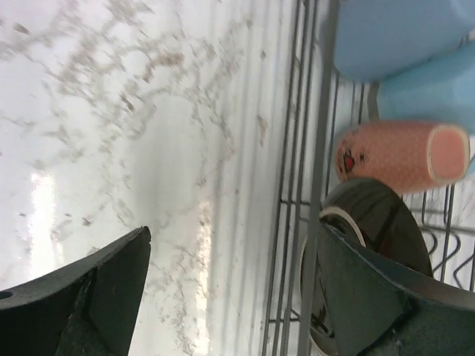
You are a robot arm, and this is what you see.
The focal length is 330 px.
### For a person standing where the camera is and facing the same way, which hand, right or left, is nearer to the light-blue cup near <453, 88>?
Right.

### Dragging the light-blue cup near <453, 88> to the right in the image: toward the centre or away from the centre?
Away from the centre.

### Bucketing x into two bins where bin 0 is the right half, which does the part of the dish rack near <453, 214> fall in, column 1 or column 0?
Column 0.

